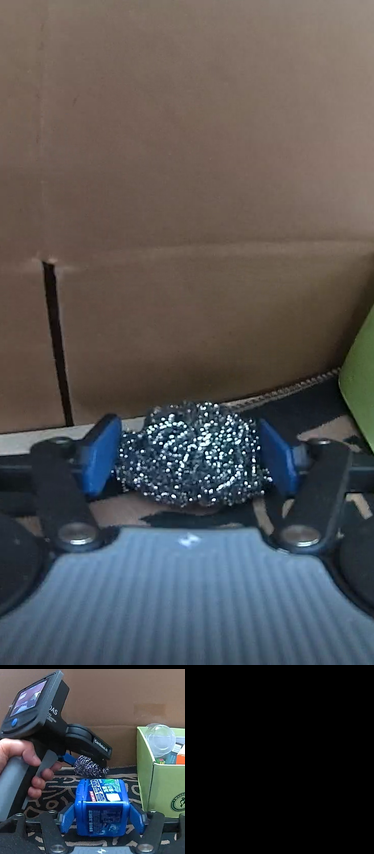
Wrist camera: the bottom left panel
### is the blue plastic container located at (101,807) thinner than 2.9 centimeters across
no

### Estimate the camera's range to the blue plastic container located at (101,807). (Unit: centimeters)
about 12.0 centimeters

